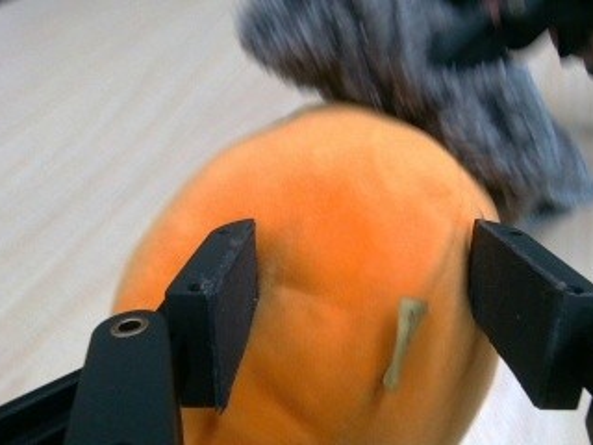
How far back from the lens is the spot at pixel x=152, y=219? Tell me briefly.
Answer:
The spot at pixel x=152, y=219 has a depth from the camera of 23.4 cm.
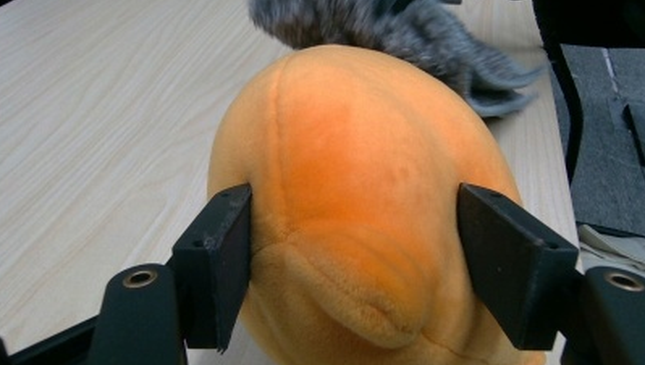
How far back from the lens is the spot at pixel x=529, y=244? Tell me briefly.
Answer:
The spot at pixel x=529, y=244 has a depth from the camera of 6.9 cm.
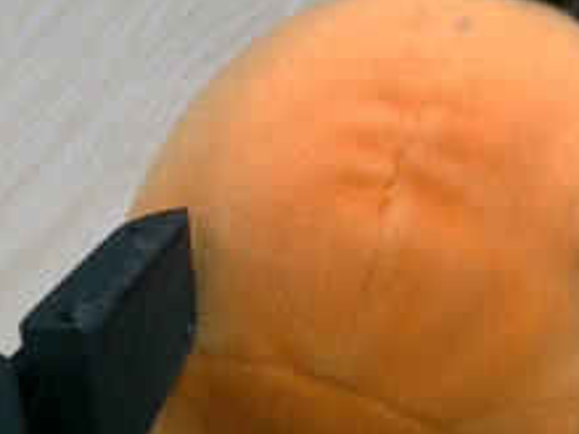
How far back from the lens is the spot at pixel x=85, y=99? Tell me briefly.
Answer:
The spot at pixel x=85, y=99 has a depth from the camera of 26.1 cm.
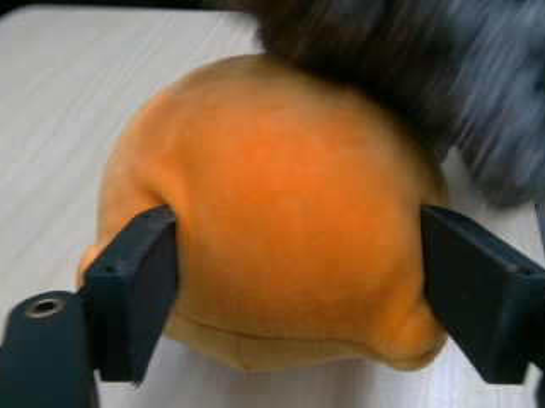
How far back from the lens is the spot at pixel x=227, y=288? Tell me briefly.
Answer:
The spot at pixel x=227, y=288 has a depth from the camera of 8.5 cm.
